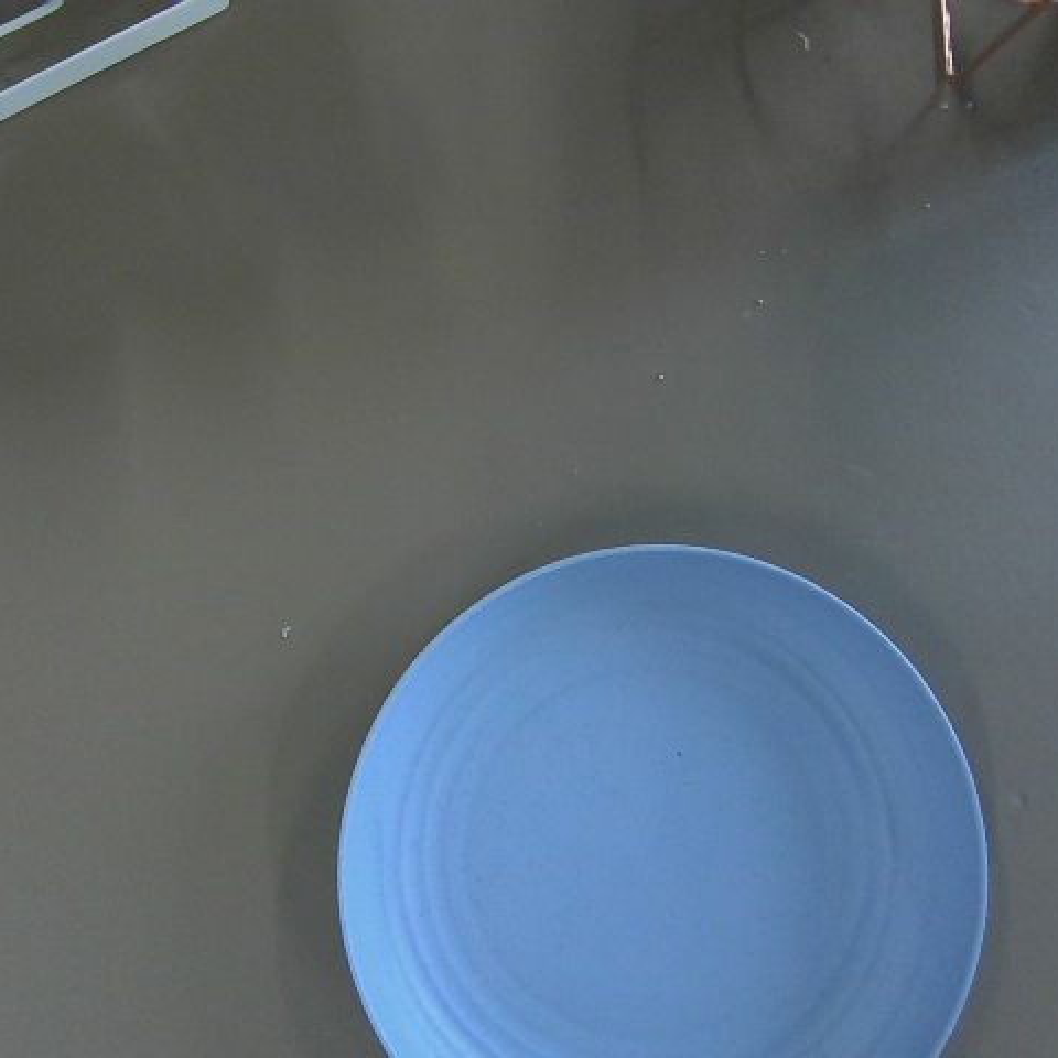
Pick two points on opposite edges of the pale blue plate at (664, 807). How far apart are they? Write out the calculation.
Real span ≈ 22.7 cm
Opposite edges: (344, 801), (979, 801)
Apparent span = 979 - 344 = 635 px
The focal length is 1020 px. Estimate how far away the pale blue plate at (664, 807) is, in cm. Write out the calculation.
Depth = focal length * real span / apparent span = 1020 * 22.7 / 635 = 36.5 cm
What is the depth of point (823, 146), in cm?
40.4
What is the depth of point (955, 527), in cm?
39.3
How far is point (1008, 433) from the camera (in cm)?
39.7
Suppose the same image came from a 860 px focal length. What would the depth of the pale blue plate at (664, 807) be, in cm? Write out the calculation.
Depth = focal length * real span / apparent span = 860 * 22.7 / 635 = 30.7 cm
